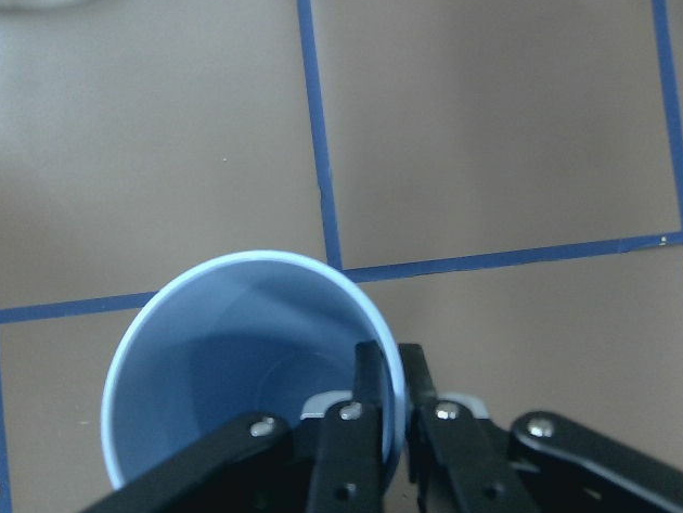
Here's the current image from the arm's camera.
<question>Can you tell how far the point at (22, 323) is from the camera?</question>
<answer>Estimated at 13.8 inches.</answer>
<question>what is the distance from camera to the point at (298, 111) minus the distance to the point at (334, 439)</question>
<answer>9.8 inches behind.</answer>
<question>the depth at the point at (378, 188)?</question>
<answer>The point at (378, 188) sits about 13.7 inches away.</answer>
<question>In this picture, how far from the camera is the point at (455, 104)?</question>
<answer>Maybe 13.7 inches.</answer>
